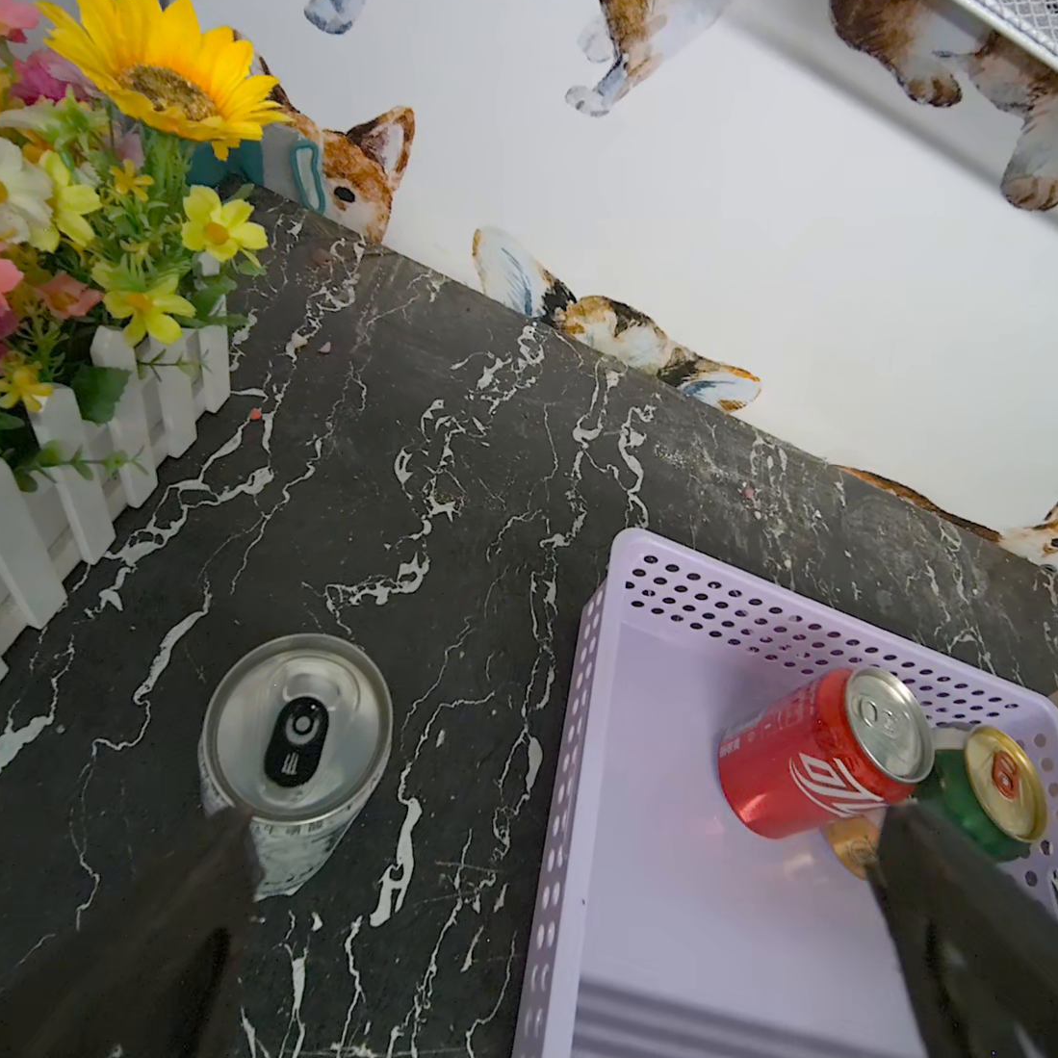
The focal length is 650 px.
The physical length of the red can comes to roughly 122 mm.
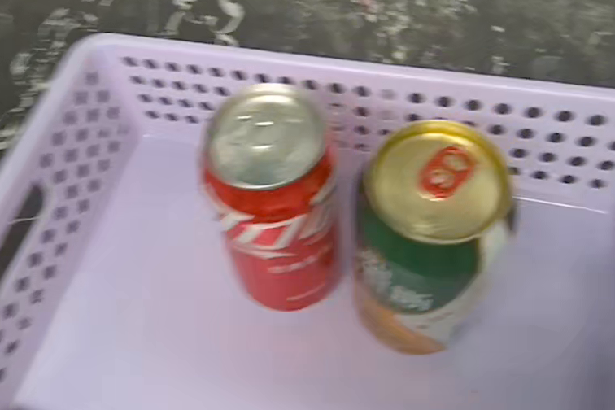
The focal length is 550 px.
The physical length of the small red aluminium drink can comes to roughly 116 mm.
